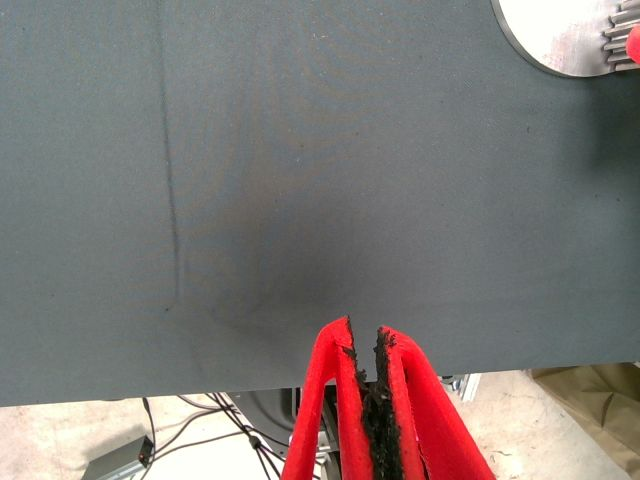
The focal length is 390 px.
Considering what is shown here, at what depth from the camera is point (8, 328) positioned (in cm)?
23.0

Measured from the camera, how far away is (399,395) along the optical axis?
0.075 meters

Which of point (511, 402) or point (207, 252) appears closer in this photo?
point (207, 252)

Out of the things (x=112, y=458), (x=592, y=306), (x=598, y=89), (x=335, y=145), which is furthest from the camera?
(x=112, y=458)

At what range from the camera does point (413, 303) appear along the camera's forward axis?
275mm

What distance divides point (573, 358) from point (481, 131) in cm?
20.9

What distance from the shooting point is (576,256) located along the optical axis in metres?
0.289

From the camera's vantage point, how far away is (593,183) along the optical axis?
273 mm

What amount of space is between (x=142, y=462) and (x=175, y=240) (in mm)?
1373

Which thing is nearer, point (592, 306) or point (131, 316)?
point (131, 316)

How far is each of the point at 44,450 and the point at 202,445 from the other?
1.694 feet

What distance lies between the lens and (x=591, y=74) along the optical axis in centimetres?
24.7

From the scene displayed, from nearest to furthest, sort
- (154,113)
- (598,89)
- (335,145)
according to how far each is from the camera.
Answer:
(154,113) → (335,145) → (598,89)

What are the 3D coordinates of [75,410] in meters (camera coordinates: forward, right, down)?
(1.280, -0.832, 0.549)

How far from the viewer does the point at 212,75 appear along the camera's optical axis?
0.208m

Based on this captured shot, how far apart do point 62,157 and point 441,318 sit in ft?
0.844

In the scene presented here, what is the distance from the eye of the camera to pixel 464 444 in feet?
0.235

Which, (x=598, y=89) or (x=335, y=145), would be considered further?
(x=598, y=89)

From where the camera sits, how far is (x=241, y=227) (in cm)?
23.6

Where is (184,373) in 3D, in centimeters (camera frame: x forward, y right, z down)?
(25.9, -9.5, 8.6)

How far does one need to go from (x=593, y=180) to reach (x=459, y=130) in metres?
0.112

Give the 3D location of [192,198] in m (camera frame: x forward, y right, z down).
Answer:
(0.226, -0.078, -0.027)

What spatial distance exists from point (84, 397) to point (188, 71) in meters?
0.214
